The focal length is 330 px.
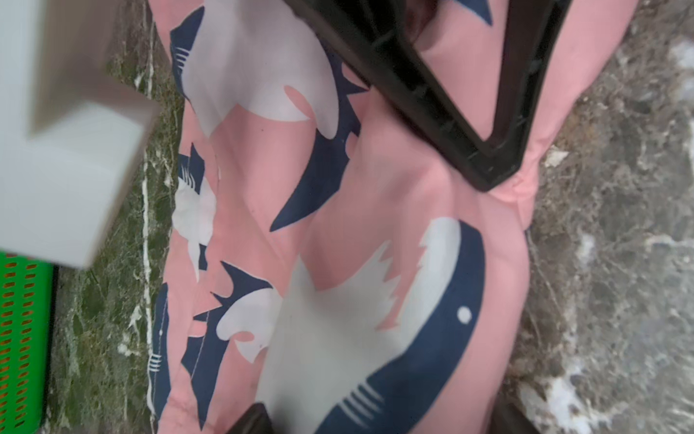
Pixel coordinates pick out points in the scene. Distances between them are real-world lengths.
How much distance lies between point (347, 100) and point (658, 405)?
0.15 meters

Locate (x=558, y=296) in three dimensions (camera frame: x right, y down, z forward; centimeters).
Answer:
(7.7, 2.7, 10.9)

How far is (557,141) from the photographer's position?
0.361ft

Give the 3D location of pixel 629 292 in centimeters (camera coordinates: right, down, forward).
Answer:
(9.5, 2.4, 9.8)

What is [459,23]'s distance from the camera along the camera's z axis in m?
0.08

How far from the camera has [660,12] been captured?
0.10 metres

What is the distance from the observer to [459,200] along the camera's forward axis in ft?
0.28

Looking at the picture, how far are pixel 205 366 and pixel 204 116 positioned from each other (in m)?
0.13

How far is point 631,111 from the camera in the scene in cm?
9.9

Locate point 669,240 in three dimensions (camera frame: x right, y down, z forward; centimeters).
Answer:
(10.4, 0.7, 9.3)

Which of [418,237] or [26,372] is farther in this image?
[26,372]

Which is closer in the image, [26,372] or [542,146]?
[542,146]

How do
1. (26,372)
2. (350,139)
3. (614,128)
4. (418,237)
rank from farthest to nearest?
(26,372) > (350,139) > (614,128) > (418,237)

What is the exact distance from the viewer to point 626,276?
9.9 centimetres

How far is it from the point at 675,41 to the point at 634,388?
10.6cm

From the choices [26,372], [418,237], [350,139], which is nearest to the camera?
[418,237]

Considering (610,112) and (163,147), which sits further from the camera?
(163,147)

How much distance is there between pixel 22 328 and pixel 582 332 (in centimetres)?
38.2

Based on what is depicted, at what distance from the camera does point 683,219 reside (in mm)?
91

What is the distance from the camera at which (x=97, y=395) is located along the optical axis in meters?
0.27

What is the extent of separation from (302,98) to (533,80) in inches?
3.89

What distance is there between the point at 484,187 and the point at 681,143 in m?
0.07

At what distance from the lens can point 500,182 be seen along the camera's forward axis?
9.4 centimetres
